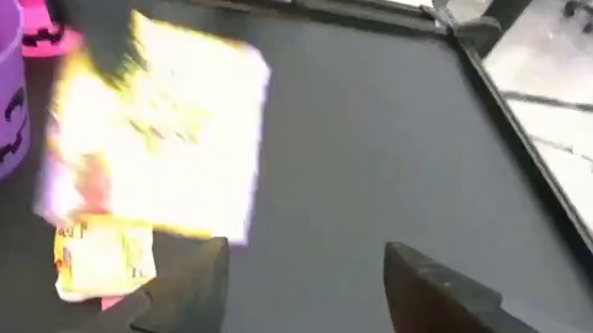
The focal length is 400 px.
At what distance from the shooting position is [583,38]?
3.43 meters

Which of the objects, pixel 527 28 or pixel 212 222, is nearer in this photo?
pixel 212 222

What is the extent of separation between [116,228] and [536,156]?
51.9 cm

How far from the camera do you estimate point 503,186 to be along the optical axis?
1.653 feet

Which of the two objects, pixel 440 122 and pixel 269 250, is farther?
pixel 440 122

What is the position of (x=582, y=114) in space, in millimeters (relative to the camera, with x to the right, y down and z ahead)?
(1784, -324, 2603)

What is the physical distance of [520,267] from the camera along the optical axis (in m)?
0.43

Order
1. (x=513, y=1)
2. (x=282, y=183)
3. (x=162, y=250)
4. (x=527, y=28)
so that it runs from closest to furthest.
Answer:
1. (x=162, y=250)
2. (x=282, y=183)
3. (x=513, y=1)
4. (x=527, y=28)

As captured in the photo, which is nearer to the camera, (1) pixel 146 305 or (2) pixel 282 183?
(1) pixel 146 305

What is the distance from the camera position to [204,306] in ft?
0.25

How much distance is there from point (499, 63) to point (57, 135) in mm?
2886

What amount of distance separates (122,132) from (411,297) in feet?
1.16

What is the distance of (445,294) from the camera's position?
0.241ft

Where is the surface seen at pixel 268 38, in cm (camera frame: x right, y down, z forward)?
(-3.9, -17.1, 54.4)

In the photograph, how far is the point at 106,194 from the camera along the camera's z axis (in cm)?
33.1

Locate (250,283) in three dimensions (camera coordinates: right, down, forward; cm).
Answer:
(-3.8, 9.6, 32.2)

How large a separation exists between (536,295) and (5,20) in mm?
533

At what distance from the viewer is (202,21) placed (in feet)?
1.72

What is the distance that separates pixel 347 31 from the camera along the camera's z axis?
617mm

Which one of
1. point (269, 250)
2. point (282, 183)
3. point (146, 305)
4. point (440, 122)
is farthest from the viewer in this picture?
point (440, 122)

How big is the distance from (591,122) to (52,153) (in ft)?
9.86

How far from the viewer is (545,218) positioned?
49.0 cm

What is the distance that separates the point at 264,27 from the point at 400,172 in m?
0.27
